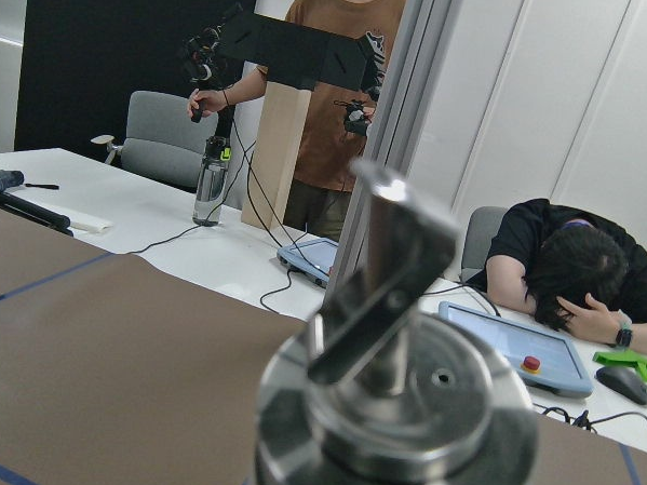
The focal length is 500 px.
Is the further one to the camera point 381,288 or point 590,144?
point 590,144

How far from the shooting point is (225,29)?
4.236 ft

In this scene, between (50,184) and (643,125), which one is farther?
(643,125)

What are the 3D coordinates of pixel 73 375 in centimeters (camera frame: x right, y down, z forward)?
(-26.6, 14.2, 53.7)

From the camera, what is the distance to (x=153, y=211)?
1334mm

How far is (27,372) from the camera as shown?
0.524 meters

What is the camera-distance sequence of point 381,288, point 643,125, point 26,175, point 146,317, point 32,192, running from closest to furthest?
point 381,288, point 146,317, point 32,192, point 26,175, point 643,125

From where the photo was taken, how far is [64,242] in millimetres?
820

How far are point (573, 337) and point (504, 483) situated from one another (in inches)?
45.50

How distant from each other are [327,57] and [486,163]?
1.417 m

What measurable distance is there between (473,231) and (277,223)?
80.6cm

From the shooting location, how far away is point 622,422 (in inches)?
34.79

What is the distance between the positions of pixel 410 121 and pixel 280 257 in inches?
26.01

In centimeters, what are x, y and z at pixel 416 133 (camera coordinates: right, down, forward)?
(11.3, -13.3, 60.8)

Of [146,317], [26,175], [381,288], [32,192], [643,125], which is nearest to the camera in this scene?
[381,288]

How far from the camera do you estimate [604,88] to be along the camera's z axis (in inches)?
86.75

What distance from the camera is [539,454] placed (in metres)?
0.592

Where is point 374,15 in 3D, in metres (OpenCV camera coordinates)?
(0.162, -0.723, 1.582)

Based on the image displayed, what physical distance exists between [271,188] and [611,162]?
173.5 cm

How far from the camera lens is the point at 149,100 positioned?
251.7 cm

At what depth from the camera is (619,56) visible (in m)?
2.160

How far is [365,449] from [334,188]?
1.537 meters

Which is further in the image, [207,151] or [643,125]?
[643,125]
